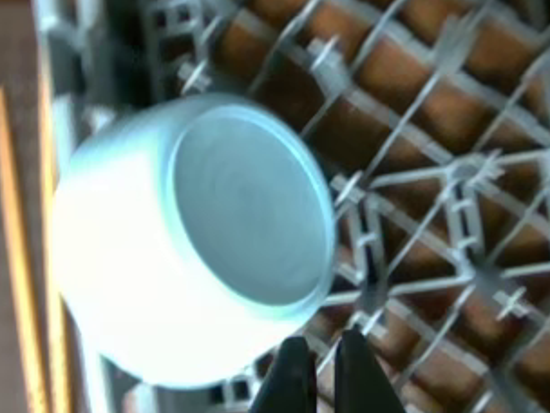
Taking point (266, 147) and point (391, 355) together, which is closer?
point (266, 147)

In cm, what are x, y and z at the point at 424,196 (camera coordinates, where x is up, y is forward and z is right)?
(0.5, 29.3, 7.6)

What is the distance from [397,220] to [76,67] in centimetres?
16.5

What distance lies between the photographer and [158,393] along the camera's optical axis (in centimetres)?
27.2

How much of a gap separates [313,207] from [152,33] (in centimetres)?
14.2

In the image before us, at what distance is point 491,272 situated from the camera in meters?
0.289

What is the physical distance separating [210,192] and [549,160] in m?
0.171

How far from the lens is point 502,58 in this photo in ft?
0.935

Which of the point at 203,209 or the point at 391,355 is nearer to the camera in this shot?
the point at 203,209

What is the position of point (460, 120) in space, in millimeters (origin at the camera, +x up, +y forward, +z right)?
(44, 291, 95)

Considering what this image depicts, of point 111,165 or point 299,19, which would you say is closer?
point 111,165

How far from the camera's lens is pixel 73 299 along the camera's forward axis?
21.8 centimetres

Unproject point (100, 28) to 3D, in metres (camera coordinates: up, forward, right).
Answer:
(0.081, 0.267, -0.078)

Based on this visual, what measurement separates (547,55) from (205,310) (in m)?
0.205

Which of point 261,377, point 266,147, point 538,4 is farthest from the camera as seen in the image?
point 261,377

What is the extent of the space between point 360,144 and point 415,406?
0.448 feet

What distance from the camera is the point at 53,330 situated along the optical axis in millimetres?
343

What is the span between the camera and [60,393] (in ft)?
1.126

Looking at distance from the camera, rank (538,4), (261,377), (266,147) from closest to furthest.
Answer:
(266,147) < (538,4) < (261,377)

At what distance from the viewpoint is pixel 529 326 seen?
11.31 inches

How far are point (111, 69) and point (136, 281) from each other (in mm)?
113

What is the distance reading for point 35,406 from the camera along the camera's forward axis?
13.66 inches

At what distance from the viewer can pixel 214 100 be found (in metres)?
0.232
